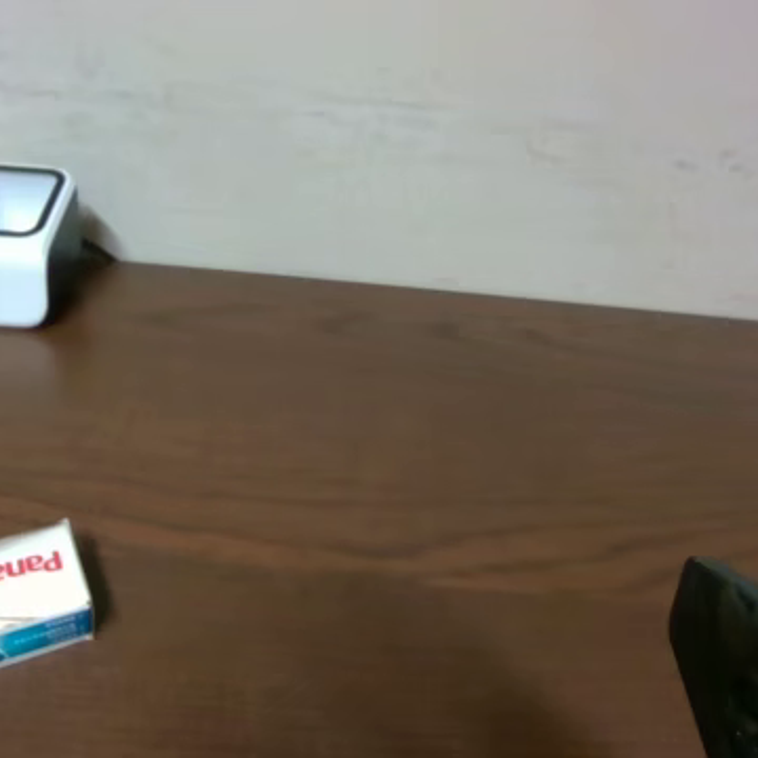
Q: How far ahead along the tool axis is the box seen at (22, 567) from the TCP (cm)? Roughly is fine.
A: about 14 cm
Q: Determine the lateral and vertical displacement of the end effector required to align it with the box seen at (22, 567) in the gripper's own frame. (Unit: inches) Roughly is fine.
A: left: 5 in, down: 4 in
